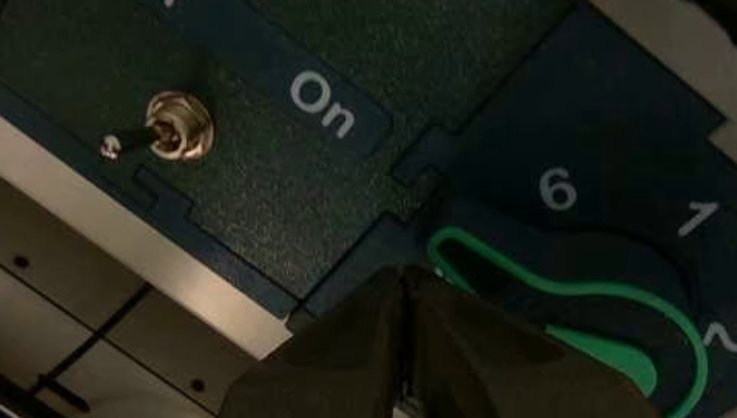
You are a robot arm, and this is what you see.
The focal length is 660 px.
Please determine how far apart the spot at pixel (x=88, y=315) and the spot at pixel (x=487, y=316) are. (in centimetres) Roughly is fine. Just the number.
40
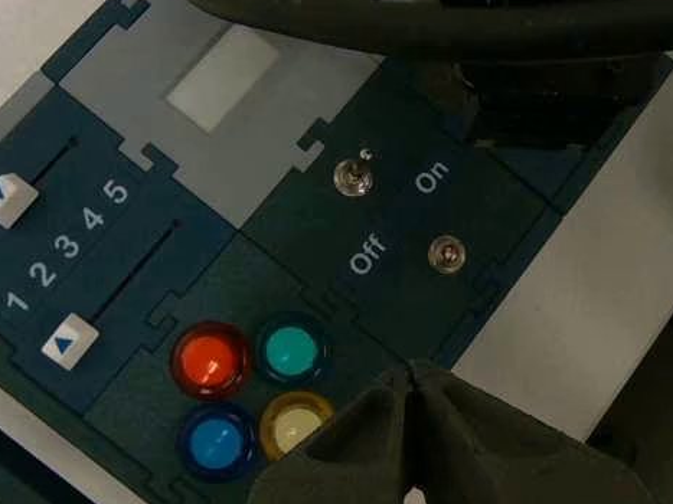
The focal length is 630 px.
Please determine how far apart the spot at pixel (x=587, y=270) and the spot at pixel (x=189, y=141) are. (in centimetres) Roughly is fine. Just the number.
24
